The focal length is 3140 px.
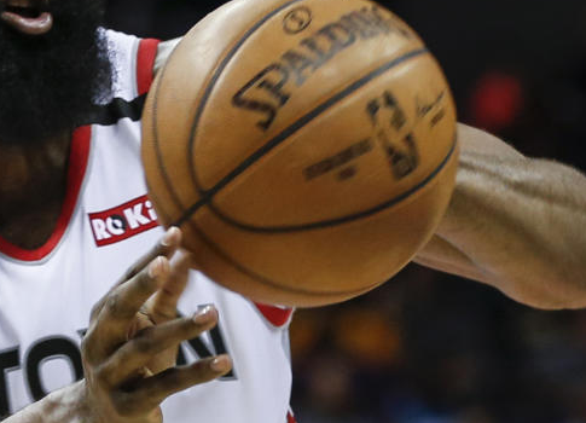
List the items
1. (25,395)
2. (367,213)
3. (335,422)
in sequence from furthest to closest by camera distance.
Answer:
1. (335,422)
2. (25,395)
3. (367,213)

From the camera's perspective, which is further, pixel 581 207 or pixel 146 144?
pixel 581 207

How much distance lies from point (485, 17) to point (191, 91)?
19.5m

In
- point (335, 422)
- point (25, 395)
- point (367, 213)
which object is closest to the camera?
point (367, 213)

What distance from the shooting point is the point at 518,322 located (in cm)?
1998

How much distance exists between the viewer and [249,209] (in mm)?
4743

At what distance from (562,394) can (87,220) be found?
12214 millimetres

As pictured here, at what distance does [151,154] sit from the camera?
505 centimetres

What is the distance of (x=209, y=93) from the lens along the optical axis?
4.91m

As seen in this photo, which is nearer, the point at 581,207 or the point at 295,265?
the point at 295,265

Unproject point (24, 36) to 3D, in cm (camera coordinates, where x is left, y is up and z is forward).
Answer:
(53, 34, 615)

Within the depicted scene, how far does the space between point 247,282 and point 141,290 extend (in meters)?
0.58

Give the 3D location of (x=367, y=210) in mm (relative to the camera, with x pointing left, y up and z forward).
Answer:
(-114, 1, 4792)

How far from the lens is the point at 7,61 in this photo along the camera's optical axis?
6.12 meters

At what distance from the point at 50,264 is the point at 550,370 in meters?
12.9

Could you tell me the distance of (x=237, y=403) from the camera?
239 inches

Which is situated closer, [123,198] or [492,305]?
[123,198]

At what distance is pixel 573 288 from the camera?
6.13 m

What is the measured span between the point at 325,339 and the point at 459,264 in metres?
12.9

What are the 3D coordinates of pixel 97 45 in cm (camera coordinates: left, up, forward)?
(40, 34, 647)

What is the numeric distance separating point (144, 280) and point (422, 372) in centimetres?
1477

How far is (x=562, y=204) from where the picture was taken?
612cm

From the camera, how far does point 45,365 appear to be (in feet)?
19.3
